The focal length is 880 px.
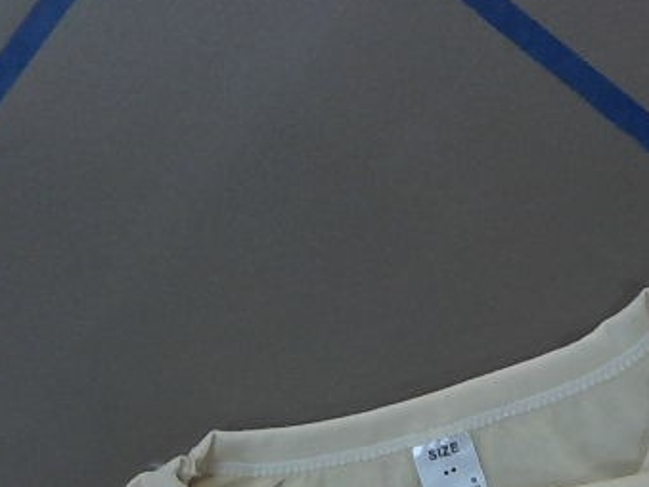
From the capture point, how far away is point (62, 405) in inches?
12.22

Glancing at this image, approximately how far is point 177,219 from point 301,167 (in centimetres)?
4.6

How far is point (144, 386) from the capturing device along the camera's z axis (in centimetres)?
30.7

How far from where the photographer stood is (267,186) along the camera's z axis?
11.89 inches

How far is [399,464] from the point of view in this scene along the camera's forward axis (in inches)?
11.58

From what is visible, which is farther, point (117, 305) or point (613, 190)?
point (117, 305)

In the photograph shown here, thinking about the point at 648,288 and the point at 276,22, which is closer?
the point at 648,288

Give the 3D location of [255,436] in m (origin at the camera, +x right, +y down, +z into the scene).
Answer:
(-0.024, 0.066, 0.302)

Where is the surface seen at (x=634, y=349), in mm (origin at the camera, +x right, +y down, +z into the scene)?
(101, 35, 282)

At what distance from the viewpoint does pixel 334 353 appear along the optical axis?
299 mm

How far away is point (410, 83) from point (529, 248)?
67 mm

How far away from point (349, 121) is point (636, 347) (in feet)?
0.395

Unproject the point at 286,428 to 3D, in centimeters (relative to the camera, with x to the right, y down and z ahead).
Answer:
(-1.3, 6.3, 30.1)

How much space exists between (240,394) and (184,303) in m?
0.036

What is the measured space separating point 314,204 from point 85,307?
0.087 m

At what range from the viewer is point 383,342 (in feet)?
0.975

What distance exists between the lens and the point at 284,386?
301mm

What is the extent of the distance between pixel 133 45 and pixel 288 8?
5.4 centimetres

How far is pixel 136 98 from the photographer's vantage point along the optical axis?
307 mm

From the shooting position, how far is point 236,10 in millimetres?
303

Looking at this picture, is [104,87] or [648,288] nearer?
[648,288]
